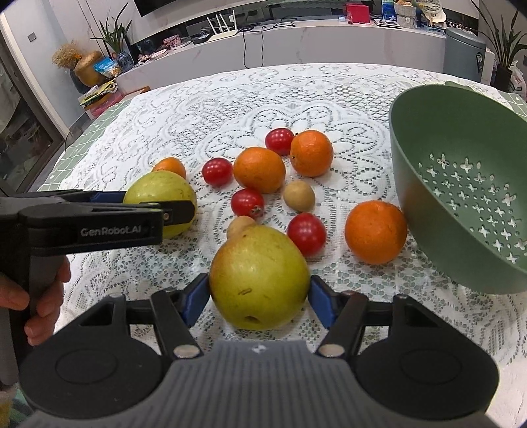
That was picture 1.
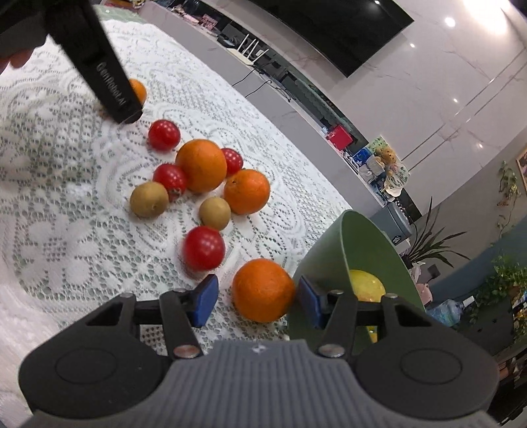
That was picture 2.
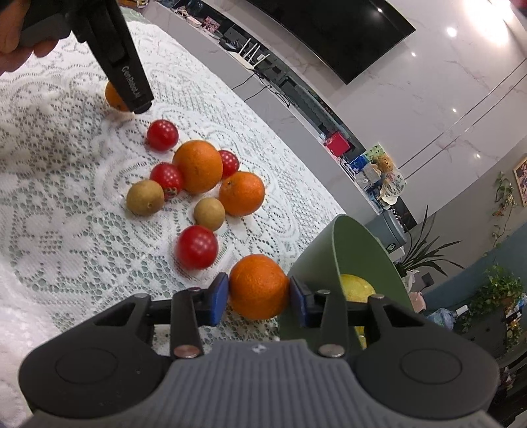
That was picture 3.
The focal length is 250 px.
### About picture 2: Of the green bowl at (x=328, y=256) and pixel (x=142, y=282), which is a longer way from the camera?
the green bowl at (x=328, y=256)

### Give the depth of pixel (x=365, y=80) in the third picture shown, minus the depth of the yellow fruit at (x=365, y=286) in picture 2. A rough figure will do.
115 cm

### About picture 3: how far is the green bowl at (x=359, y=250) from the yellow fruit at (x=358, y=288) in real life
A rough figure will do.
6 cm

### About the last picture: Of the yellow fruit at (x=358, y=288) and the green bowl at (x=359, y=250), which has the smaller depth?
the yellow fruit

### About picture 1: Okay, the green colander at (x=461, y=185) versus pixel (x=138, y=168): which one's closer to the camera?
the green colander at (x=461, y=185)

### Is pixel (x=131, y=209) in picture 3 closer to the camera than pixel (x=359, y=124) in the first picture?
yep

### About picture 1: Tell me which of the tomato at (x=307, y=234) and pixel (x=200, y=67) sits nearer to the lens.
the tomato at (x=307, y=234)

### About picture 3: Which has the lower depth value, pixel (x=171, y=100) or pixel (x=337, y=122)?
pixel (x=171, y=100)

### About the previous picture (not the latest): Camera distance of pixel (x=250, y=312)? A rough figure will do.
16 cm

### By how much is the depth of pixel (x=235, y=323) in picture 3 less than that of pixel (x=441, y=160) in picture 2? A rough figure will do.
127 cm

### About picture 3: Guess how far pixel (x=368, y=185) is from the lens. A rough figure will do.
159 cm

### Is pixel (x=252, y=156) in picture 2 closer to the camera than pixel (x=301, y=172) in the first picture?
nope

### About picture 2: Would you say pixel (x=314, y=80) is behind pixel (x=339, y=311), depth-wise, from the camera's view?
yep

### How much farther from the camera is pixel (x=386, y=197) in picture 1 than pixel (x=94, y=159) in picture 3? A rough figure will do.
4 cm

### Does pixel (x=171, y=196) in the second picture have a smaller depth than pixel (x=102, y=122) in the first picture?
yep

